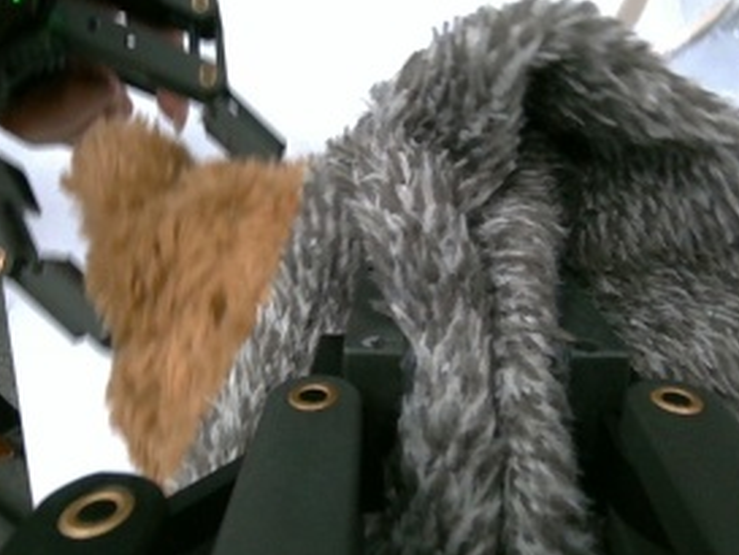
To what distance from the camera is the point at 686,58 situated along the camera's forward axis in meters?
0.305

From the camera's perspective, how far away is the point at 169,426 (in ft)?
0.482

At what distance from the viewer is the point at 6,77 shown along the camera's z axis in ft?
0.596

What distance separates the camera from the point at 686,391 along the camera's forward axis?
68mm

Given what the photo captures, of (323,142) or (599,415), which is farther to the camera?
(323,142)

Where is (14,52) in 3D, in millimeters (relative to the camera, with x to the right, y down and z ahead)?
(-106, -68, 179)

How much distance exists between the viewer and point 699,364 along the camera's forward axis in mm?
91

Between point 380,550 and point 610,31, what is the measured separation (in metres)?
0.082

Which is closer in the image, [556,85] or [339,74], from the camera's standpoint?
[556,85]

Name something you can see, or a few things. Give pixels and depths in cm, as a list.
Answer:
- bear (180, 261): 16.1 cm

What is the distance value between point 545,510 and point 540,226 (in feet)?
0.136

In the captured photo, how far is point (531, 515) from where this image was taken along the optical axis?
66mm

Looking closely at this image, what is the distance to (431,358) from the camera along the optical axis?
0.248ft

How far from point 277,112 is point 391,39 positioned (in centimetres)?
8.6

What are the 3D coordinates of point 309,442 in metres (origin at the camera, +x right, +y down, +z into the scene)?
(-0.006, 0.017, 0.063)

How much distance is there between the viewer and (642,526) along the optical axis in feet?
0.206

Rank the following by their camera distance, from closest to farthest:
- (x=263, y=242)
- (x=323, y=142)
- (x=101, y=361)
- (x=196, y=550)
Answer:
1. (x=196, y=550)
2. (x=263, y=242)
3. (x=101, y=361)
4. (x=323, y=142)

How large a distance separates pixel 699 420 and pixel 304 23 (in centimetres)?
38.2
